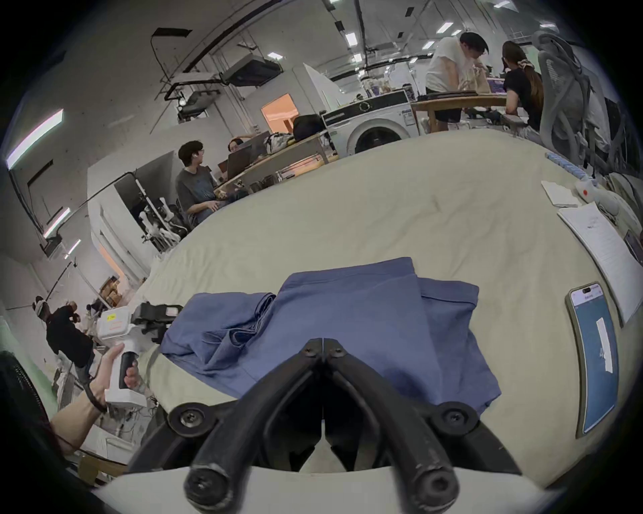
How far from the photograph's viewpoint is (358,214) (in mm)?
362

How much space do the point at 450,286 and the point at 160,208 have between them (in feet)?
12.289

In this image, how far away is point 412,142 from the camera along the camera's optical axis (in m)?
0.725

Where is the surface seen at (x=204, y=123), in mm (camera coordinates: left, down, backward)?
(3624, -4123, -4195)

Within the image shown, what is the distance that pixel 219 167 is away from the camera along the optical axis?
4441 mm

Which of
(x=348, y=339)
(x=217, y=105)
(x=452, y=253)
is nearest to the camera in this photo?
(x=348, y=339)

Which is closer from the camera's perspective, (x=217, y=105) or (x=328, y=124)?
(x=328, y=124)

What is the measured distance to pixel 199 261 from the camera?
0.570 m

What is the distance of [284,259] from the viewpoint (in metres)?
0.344

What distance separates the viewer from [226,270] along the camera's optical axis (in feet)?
1.368

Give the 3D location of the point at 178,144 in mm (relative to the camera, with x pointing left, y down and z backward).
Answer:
(3832, -3026, -3568)

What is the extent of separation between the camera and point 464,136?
0.559m

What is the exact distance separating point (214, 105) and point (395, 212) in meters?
7.107

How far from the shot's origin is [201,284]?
422mm

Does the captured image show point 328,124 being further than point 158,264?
No

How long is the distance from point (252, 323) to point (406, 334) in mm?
189

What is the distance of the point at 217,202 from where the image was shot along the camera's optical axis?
4.877 ft

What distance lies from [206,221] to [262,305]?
4.317ft

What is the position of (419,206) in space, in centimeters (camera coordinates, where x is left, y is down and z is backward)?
(-17.1, -8.8, -29.6)

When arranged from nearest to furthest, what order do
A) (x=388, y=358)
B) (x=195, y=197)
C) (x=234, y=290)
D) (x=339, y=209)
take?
(x=388, y=358), (x=234, y=290), (x=339, y=209), (x=195, y=197)

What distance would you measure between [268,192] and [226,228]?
1.232 feet

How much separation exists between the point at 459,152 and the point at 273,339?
68.4 centimetres

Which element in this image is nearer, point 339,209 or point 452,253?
point 452,253
